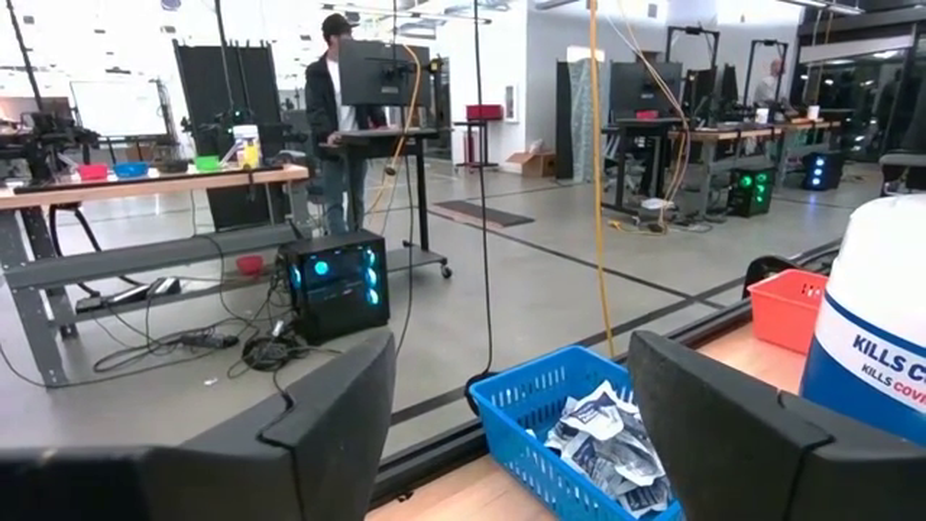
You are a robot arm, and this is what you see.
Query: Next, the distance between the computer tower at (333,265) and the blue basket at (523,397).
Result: 1.945 m.
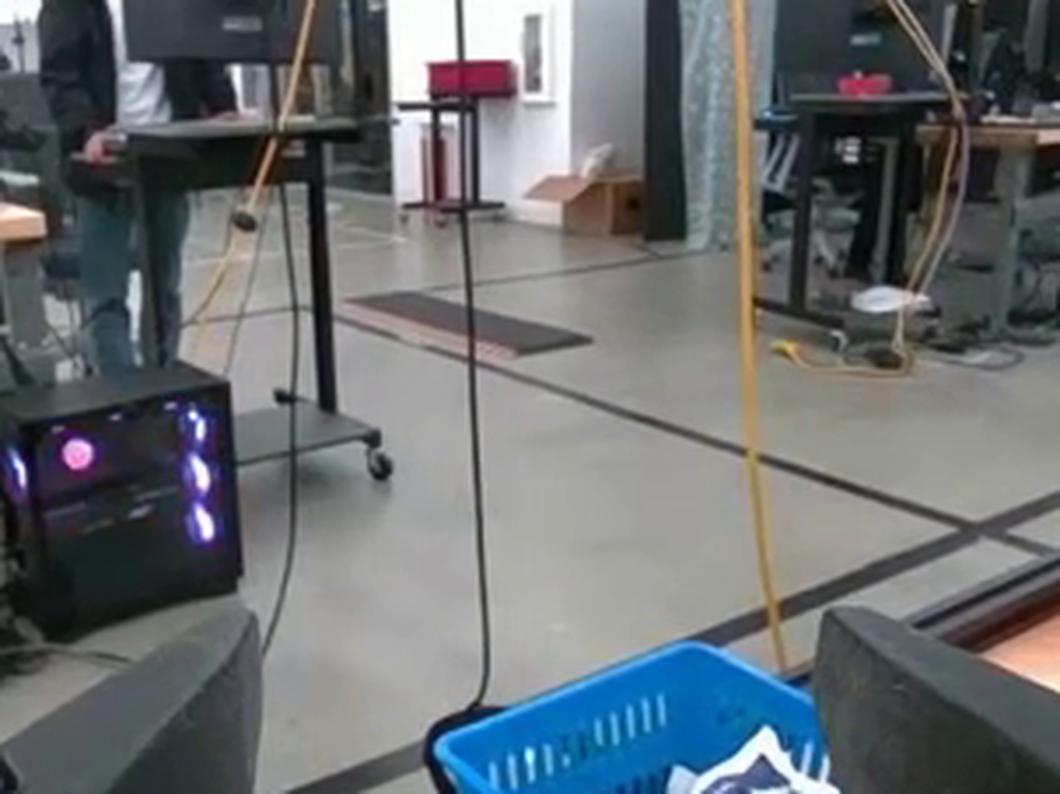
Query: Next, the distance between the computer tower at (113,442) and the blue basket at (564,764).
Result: 1.940 m.
